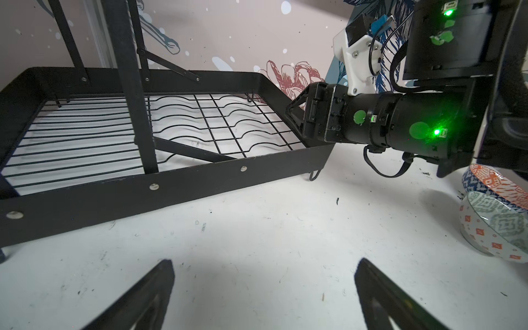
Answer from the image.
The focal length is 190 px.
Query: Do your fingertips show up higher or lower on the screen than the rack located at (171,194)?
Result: Lower.
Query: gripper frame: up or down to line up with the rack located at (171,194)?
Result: Down.
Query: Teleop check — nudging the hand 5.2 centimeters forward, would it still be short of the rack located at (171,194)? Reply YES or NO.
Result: YES.
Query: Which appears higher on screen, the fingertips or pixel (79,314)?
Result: The fingertips.
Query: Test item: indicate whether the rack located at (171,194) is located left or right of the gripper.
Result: Left.
